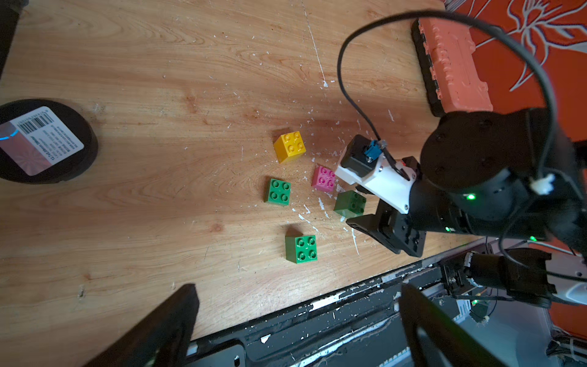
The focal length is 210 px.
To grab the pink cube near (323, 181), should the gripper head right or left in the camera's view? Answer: Right.
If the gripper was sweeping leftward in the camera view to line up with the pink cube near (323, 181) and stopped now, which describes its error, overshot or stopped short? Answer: Overshot.
